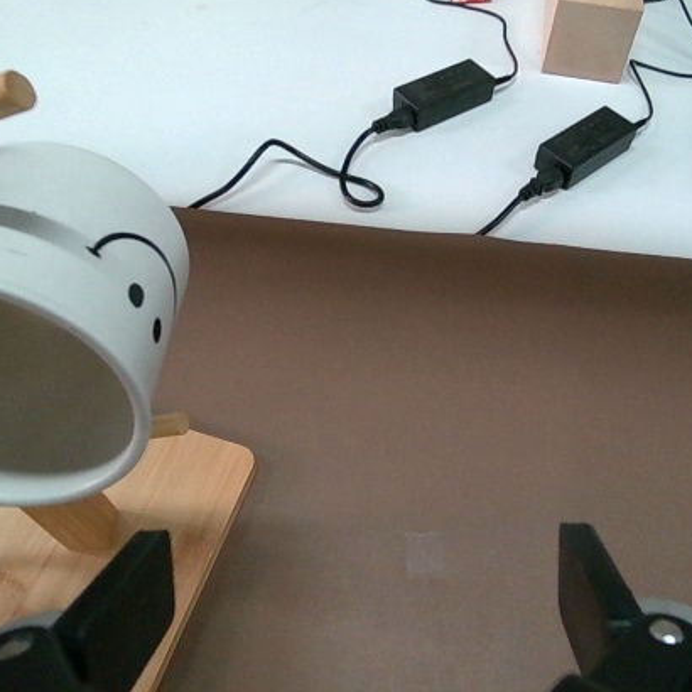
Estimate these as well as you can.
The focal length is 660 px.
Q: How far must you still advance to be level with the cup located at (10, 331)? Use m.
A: It's 0.067 meters.
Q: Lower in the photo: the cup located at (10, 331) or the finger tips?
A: The finger tips are lower in the photo.
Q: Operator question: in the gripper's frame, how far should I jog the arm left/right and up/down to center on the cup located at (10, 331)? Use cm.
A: Move the gripper 13.0 centimeters left and 4.3 centimeters up.
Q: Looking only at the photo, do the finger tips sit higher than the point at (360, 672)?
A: Yes.
